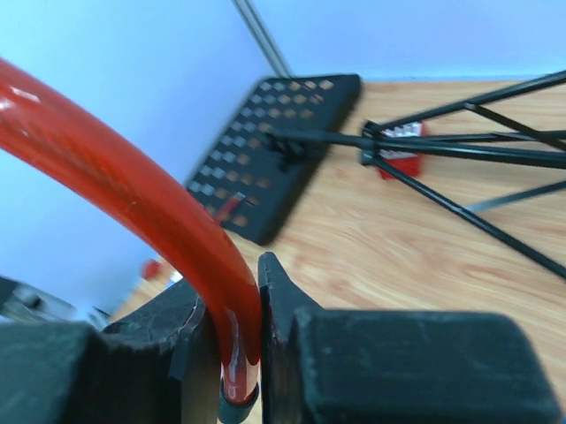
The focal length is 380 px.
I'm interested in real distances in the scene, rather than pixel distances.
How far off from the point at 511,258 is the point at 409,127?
241 millimetres

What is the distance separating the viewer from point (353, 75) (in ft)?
2.52

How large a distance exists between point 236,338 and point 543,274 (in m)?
0.46

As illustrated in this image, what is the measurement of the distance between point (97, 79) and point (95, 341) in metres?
0.78

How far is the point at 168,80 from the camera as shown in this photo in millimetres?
787

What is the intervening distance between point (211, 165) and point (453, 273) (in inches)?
20.50

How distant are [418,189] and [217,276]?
490mm

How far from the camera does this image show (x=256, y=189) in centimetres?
70.7

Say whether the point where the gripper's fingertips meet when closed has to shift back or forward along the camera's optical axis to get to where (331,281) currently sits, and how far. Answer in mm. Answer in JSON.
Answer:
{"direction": "forward", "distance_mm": 418}

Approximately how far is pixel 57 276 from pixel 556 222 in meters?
0.82

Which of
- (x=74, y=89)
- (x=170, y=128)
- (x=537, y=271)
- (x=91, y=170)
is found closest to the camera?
(x=91, y=170)

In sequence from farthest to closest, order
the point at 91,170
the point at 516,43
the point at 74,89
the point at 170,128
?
1. the point at 170,128
2. the point at 74,89
3. the point at 516,43
4. the point at 91,170

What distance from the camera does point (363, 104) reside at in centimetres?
77.8

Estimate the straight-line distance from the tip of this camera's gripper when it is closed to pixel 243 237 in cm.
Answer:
50.8

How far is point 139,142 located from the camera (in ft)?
2.54

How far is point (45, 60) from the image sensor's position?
0.63m

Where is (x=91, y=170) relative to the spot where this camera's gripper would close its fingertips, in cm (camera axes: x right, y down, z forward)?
(-1.6, -2.4, -8.8)

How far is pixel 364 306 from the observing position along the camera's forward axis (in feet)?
1.70

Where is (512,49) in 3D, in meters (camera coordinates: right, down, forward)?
(0.360, -0.256, 0.616)

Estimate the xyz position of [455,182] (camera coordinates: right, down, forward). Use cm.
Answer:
(24.9, -4.3, 56.7)

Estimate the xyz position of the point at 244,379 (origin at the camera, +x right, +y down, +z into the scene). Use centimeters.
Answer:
(-1.1, 4.8, 10.8)

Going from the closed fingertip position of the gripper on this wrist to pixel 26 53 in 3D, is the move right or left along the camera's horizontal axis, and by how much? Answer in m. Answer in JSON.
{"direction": "left", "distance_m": 0.415}

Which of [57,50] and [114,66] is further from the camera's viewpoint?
[114,66]

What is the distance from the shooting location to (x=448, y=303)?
470mm

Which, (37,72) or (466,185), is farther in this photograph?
(37,72)

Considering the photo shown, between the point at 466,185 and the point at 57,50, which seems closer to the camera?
the point at 466,185

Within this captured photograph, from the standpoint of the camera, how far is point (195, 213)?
0.07m
